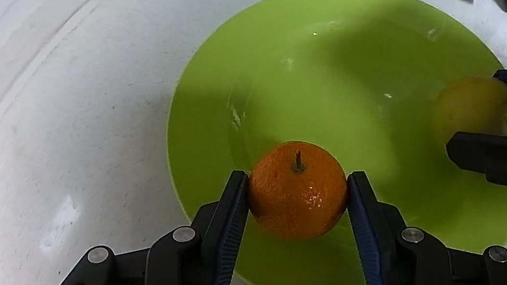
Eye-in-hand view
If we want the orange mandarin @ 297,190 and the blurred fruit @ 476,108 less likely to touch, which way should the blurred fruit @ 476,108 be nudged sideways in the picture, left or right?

right

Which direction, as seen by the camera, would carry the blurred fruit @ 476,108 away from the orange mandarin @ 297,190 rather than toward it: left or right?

right

